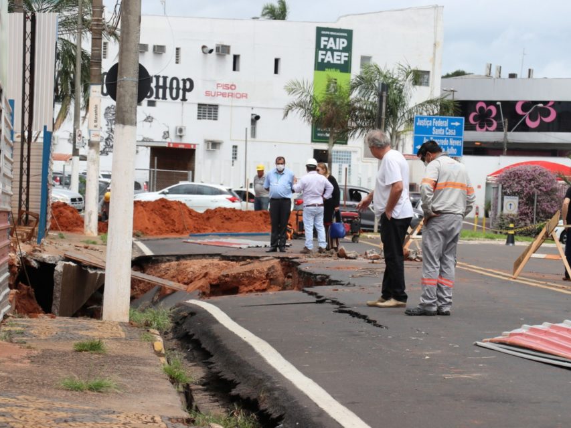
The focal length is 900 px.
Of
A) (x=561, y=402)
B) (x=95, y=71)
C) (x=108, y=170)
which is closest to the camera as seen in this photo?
(x=561, y=402)

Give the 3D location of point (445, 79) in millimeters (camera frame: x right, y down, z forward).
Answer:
(13667, -11525, 76770)

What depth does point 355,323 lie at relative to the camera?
9.27 metres

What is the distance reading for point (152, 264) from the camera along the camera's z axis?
17.2 metres

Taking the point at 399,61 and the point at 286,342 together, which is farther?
the point at 399,61

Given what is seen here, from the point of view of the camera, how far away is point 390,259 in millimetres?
10355

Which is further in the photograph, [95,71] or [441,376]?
[95,71]

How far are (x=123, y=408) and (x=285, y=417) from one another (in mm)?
1006

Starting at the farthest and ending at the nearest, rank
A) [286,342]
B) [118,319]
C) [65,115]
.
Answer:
[65,115] → [118,319] → [286,342]

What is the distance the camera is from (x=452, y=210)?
991 centimetres

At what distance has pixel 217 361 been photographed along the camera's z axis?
7.91 m

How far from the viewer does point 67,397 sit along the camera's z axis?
5680 mm

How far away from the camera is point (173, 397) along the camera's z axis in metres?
6.15

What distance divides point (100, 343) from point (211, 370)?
99 centimetres

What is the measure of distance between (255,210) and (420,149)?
18387 millimetres

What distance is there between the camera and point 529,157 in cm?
6040

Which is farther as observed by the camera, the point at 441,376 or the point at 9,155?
the point at 9,155

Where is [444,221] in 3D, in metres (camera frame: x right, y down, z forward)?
(1.75, 0.08, 9.89)

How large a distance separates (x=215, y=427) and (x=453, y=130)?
23331 mm

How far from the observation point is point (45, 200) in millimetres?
16936

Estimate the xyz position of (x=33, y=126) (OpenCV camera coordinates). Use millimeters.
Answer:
(-4990, -1745, 17695)

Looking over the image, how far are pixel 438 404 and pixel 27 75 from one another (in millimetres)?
13554

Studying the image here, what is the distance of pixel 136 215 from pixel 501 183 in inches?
755
